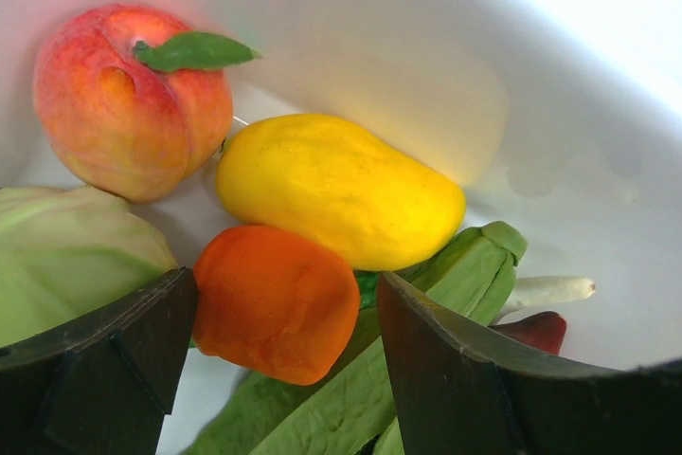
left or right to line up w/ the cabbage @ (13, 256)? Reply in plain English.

Measured against the claw, the cabbage @ (13, 256) lies left.

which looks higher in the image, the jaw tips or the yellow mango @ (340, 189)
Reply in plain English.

In the image, the yellow mango @ (340, 189) appears higher than the jaw tips.

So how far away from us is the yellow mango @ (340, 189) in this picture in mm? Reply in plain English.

The camera's distance to the yellow mango @ (340, 189) comes out to 169 millimetres.

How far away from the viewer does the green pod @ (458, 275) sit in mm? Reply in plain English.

The green pod @ (458, 275) appears at a camera distance of 191 millimetres.

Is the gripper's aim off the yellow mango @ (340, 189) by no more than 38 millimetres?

Yes.

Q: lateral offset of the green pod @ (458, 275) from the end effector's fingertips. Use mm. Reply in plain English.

Lining my fingers up with the green pod @ (458, 275) takes a sideways move of 80 millimetres right.

